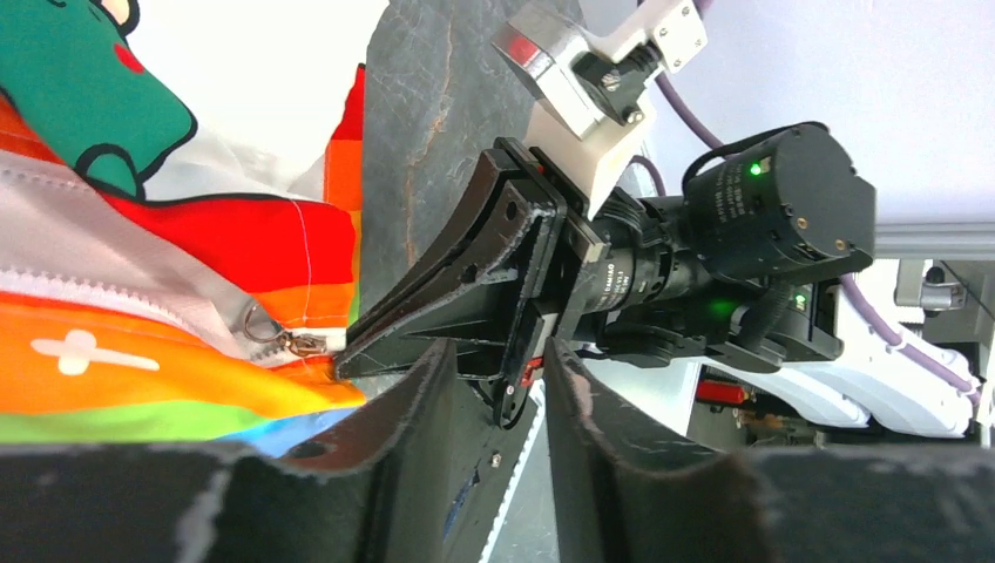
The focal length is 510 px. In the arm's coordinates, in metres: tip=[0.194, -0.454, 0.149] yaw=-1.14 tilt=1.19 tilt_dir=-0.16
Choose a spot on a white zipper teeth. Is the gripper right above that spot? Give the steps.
White zipper teeth: pixel (39, 284)
Spot straight below the gripper: (288, 327)
Error right in the picture ≈ -0.077 m
Error up in the picture ≈ 0.019 m
Picture right, in the arm's axes = (cos(yaw), sin(yaw)) = (cos(-1.14), sin(-1.14)) = (0.418, -0.909)
Picture up, in the arm's axes = (-sin(yaw), cos(yaw)) = (0.909, 0.418)
Move = error right * picture right + error up * picture up = -0.077 * (0.418, -0.909) + 0.019 * (0.909, 0.418) = (-0.015, 0.078) m
New position = tip + move = (0.194, -0.454) + (-0.015, 0.078) = (0.179, -0.376) m
Distance to move = sqrt((-0.015)^2 + 0.078^2) = 0.079 m
Lined up (within 0.02 m)? 0.079 >= 0.02, so no
